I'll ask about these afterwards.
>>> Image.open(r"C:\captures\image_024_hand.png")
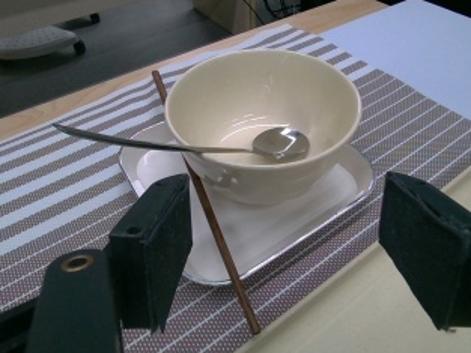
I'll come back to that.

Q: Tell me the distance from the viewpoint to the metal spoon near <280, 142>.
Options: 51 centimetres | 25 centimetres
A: 25 centimetres
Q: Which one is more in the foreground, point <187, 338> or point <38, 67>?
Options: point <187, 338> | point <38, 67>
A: point <187, 338>
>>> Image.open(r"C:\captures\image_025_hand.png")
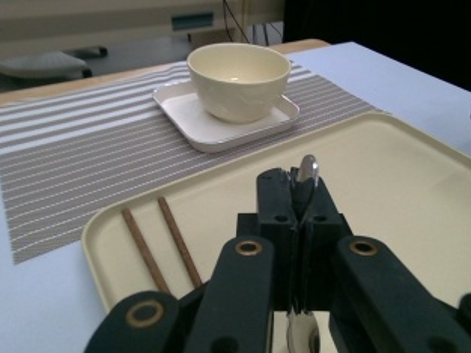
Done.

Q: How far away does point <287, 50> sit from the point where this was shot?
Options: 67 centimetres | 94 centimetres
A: 67 centimetres
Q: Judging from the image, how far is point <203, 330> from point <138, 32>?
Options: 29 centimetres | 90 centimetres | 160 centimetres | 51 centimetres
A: 160 centimetres
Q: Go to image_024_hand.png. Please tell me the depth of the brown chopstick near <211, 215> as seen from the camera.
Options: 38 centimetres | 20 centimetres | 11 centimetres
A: 20 centimetres
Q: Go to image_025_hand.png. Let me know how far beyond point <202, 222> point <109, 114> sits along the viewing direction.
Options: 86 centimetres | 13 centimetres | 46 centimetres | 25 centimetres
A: 13 centimetres
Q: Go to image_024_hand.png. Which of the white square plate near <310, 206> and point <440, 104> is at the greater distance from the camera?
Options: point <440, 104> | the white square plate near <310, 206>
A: point <440, 104>
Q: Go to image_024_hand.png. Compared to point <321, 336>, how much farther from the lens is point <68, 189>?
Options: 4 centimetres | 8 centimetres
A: 8 centimetres
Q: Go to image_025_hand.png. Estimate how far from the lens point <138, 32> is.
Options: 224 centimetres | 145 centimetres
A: 145 centimetres
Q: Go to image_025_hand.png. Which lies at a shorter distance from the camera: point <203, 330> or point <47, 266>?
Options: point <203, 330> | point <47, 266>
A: point <203, 330>
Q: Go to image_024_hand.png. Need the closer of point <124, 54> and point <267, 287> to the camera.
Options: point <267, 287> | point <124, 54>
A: point <267, 287>
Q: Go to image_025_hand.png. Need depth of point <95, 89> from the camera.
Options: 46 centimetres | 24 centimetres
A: 46 centimetres
